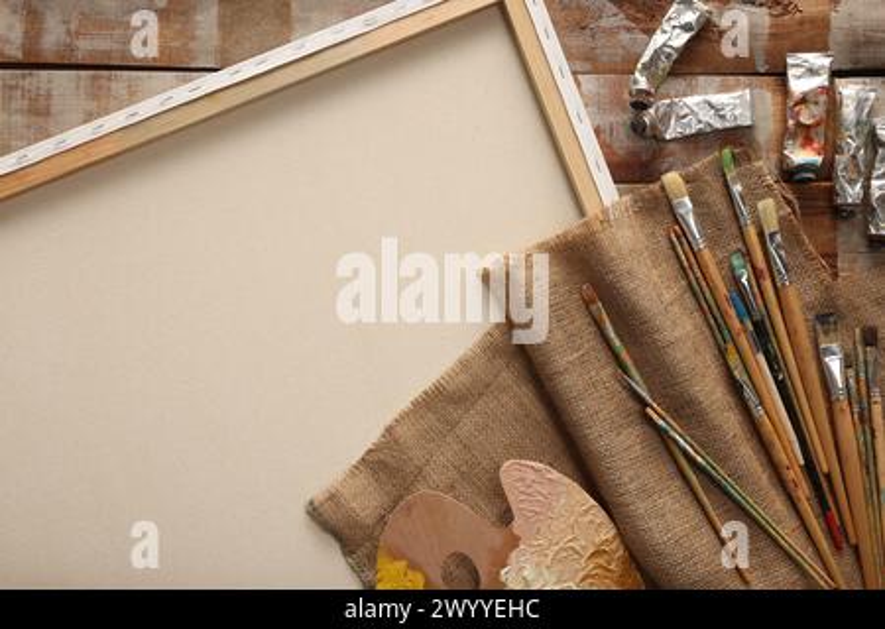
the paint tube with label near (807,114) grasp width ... 1.2 in
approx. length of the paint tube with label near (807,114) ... 3.9 in
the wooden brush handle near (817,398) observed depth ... 45.5 in
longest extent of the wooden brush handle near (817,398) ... 7.9 in
